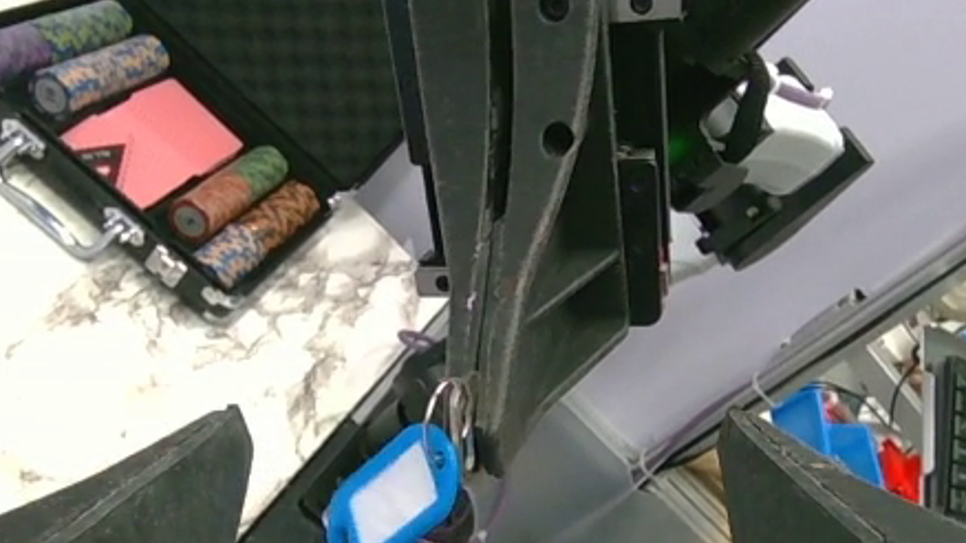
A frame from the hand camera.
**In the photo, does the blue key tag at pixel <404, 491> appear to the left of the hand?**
yes

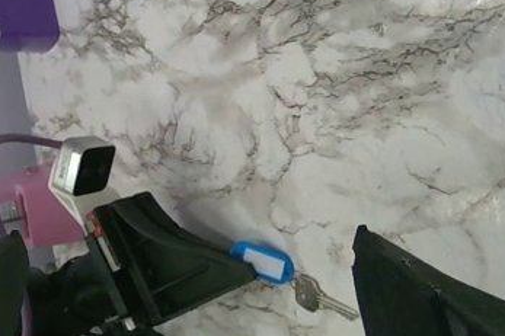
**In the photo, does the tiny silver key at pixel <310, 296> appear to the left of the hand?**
no

